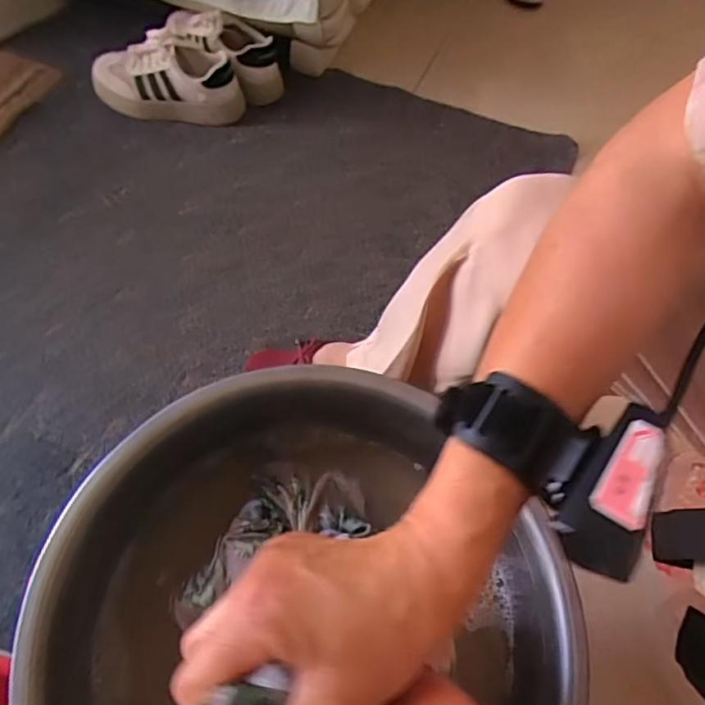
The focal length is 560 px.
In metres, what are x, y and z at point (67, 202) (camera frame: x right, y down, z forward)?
(-0.441, -0.233, 0.871)

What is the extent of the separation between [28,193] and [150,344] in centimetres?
34.9

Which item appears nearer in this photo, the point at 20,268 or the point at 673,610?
the point at 673,610

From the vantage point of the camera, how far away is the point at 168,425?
0.434m

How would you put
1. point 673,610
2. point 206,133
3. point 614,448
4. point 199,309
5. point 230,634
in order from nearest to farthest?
1. point 230,634
2. point 614,448
3. point 673,610
4. point 199,309
5. point 206,133

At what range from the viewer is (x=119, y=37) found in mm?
1097

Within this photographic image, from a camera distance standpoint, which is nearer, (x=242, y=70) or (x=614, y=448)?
(x=614, y=448)

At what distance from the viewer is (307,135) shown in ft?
3.161

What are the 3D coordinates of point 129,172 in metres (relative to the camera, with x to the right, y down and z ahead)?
(-0.361, -0.292, 0.912)

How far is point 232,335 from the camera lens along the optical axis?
770 millimetres

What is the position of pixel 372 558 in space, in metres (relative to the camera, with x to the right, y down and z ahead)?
(0.008, 0.084, 0.229)

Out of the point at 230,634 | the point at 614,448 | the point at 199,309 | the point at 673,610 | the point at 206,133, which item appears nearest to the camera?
the point at 230,634

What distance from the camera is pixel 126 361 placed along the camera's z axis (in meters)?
0.747

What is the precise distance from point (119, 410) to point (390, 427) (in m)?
0.395

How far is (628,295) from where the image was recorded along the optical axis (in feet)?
0.788

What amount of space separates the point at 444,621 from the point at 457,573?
18 millimetres

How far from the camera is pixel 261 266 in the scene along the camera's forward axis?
83.1 centimetres

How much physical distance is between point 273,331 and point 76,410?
26.7 cm

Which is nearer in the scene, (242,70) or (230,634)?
(230,634)

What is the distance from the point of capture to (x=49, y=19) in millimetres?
1064

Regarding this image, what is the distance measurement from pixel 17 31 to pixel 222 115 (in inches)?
18.56

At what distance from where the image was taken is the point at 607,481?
22.7 cm

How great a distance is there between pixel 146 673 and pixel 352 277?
563 millimetres
